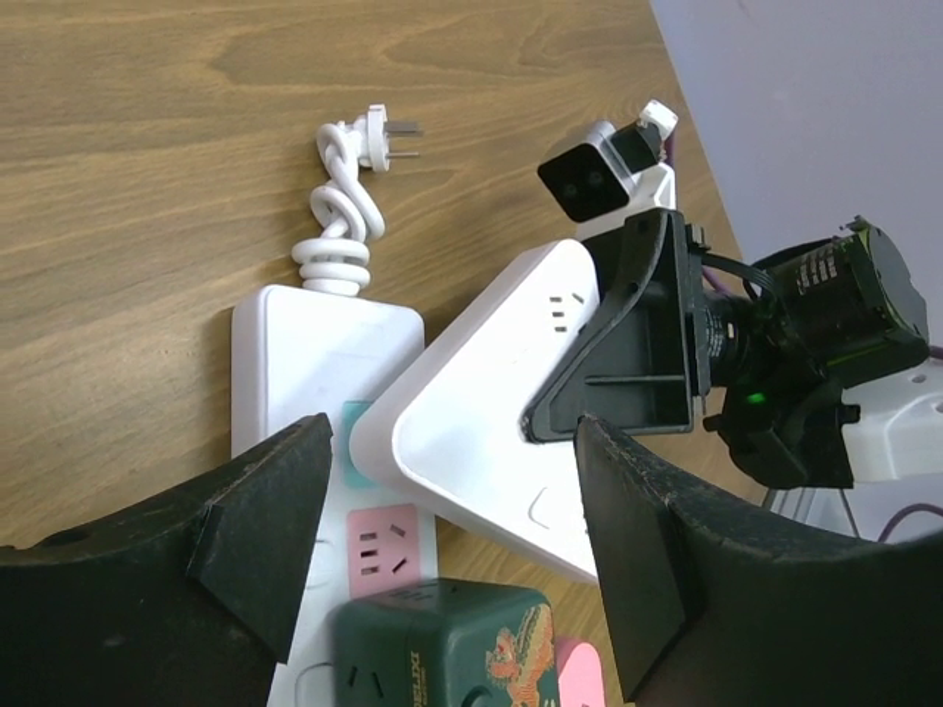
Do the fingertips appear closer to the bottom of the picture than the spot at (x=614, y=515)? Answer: no
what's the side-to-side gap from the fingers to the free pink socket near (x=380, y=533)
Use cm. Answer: left 3.1 cm
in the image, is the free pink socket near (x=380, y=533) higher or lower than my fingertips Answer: lower
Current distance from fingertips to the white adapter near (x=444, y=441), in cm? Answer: roughly 4.9 cm
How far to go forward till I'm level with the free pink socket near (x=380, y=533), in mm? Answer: roughly 8 mm
